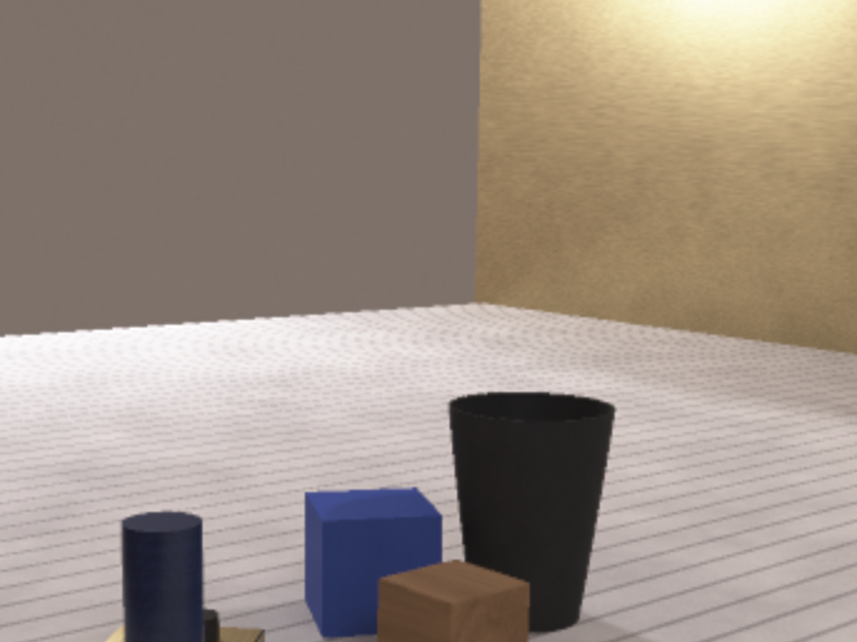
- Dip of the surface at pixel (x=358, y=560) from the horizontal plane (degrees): 90 deg
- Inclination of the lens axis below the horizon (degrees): 7 deg
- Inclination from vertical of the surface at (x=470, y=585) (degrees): 88 deg
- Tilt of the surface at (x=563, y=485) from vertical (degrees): 7 deg
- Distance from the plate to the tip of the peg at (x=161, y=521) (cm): 4.7 centimetres
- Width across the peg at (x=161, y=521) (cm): 2.4 centimetres
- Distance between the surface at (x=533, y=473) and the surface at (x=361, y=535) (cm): 6.5 centimetres
